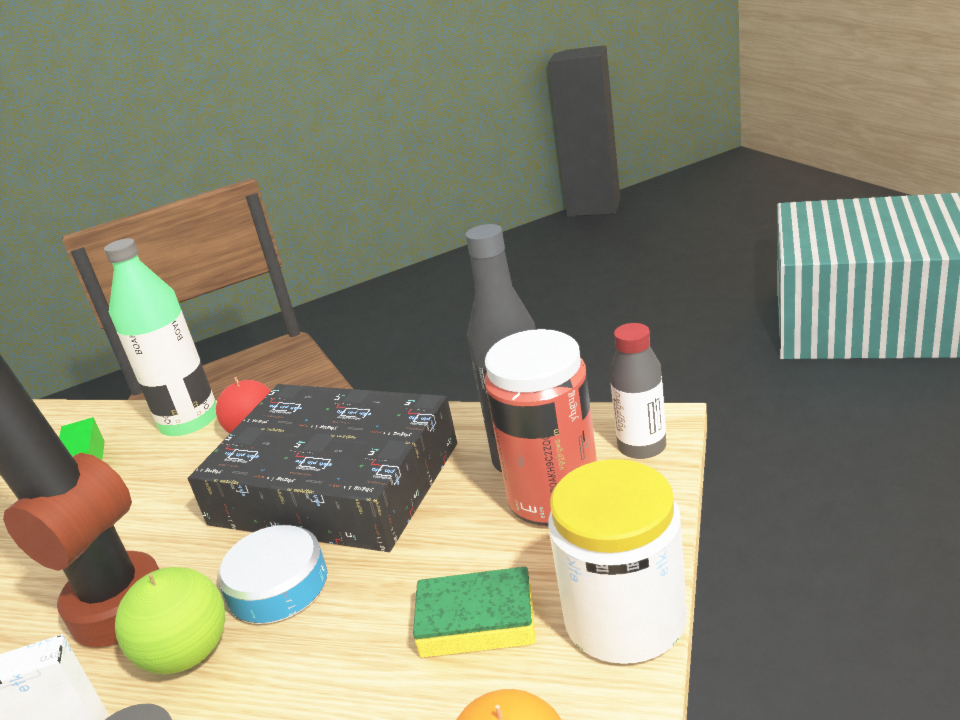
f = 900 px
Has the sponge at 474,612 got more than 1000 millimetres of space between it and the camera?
no
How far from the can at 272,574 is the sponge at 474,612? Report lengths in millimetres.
172 millimetres
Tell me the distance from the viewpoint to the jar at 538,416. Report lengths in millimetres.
697 millimetres
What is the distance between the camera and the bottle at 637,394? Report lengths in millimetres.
784 millimetres
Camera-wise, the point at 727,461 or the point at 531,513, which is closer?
the point at 531,513
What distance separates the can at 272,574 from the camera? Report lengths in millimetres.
716 millimetres
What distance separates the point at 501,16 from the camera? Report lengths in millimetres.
3339 millimetres
